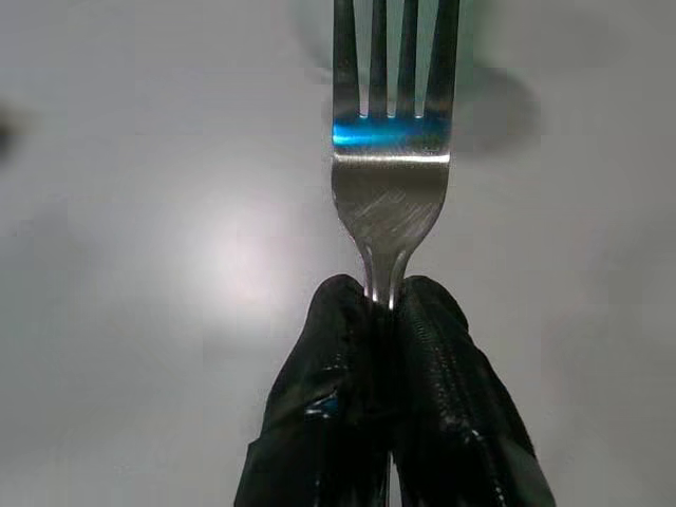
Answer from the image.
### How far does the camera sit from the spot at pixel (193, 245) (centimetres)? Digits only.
21.5

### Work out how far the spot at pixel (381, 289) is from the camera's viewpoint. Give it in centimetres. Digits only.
9.7

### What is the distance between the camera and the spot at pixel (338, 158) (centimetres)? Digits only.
11.3

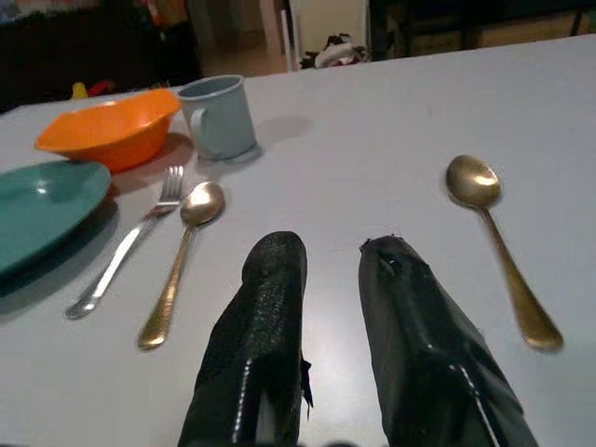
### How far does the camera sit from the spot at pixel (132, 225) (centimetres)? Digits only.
37.6

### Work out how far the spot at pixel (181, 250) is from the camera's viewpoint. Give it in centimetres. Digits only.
32.4

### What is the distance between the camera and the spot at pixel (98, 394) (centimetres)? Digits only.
23.2

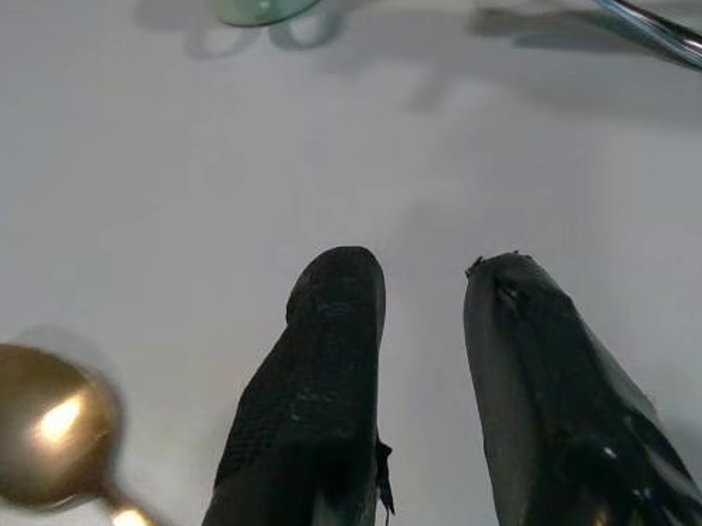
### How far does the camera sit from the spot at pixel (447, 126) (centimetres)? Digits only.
24.1

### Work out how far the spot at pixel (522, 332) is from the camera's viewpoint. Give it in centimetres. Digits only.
7.0

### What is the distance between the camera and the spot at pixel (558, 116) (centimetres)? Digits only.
23.1

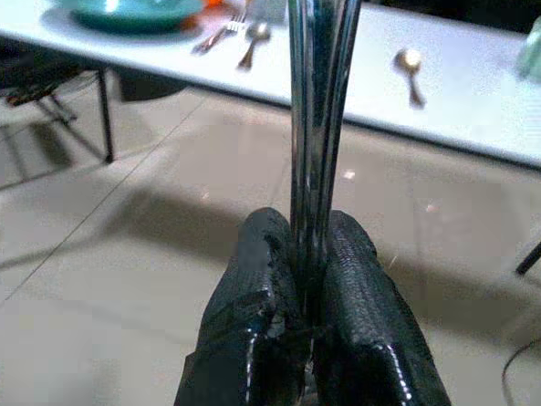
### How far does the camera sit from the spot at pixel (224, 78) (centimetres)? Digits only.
41.7

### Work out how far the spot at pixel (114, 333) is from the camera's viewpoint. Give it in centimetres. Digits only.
87.9

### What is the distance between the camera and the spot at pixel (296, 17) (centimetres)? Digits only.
6.4

